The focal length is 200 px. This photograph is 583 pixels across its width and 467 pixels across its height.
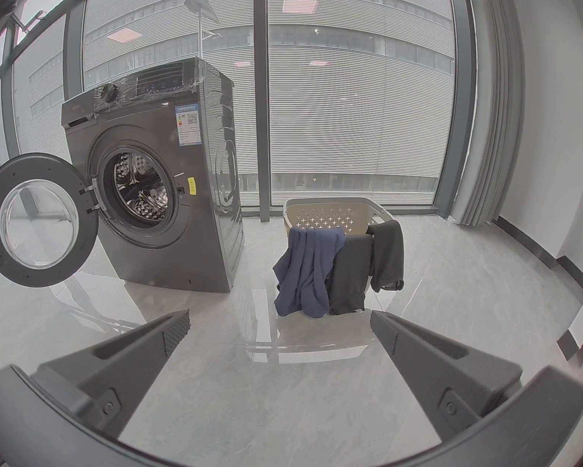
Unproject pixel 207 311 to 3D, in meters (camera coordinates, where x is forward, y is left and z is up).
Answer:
(0.701, 0.319, -0.311)

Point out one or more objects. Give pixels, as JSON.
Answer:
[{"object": "plain white wall", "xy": [559, 152]}, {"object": "grey curtain", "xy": [489, 77]}, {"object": "dark skirting board", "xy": [531, 243]}]

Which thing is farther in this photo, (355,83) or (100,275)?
(355,83)

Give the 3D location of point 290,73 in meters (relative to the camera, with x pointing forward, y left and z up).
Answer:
(0.956, -0.009, 0.959)

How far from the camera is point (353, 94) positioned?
1.043 metres

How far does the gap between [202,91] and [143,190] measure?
2.163ft

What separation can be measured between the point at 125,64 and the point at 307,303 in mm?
1790

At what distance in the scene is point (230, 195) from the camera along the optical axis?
0.743m

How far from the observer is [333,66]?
943 mm

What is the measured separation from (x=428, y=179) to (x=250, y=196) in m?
1.437

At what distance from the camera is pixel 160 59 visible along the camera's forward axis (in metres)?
0.780

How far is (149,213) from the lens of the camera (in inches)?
27.02

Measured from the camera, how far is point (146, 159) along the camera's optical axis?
0.461 metres

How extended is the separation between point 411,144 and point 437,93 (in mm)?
452

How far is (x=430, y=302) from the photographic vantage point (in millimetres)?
744

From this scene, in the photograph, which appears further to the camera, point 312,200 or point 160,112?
point 312,200

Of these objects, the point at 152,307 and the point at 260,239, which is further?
the point at 260,239

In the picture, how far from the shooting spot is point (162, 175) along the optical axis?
0.497 meters
